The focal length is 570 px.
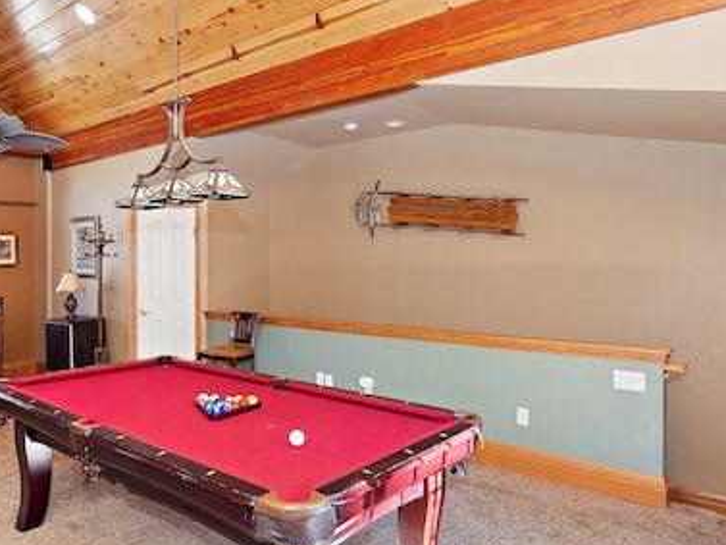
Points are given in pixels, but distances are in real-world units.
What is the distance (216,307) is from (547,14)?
12.4 ft

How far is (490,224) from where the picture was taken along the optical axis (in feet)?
16.9

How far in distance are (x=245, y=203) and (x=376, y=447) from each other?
4.30 m

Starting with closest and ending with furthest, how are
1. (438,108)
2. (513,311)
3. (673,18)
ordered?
(673,18)
(438,108)
(513,311)

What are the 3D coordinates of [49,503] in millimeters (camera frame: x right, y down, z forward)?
(-1808, 1336, 3041)

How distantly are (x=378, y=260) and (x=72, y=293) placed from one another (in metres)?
3.53

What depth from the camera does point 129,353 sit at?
18.6ft

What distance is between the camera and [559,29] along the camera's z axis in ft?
10.2

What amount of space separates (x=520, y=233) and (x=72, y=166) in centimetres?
495

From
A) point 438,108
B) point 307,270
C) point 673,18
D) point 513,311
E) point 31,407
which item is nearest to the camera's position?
point 31,407

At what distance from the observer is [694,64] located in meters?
2.85

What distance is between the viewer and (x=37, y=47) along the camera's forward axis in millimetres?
4962

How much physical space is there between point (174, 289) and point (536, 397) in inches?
134

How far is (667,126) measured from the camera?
151 inches

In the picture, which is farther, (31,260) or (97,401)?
(31,260)

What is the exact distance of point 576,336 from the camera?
484 cm

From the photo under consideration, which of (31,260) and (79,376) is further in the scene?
(31,260)

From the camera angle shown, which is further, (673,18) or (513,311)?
(513,311)

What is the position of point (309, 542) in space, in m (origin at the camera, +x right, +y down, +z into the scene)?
(-0.15, 0.72, 1.52)

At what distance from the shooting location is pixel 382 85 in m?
3.74

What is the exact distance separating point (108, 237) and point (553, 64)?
15.2 feet

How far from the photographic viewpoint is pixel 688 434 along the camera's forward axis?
4452mm

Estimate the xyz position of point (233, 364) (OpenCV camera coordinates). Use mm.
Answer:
(-1158, 820, 4933)
